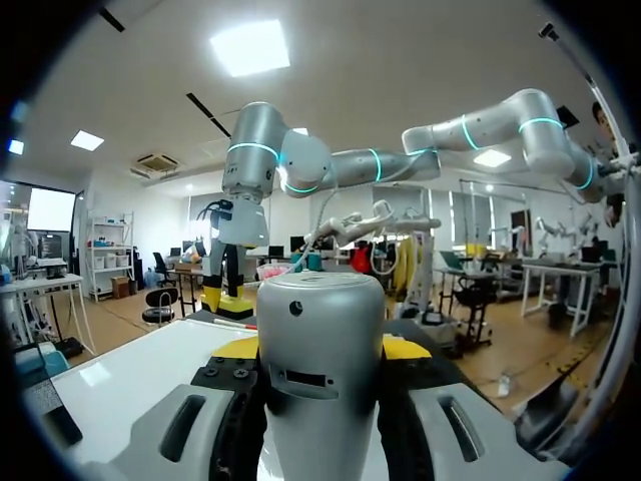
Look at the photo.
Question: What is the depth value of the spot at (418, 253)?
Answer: 200.0 cm.

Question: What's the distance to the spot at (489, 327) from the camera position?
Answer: 182.9 cm.

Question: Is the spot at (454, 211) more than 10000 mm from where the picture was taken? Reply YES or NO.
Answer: NO.

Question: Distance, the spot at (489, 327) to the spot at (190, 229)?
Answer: 651.9 cm.

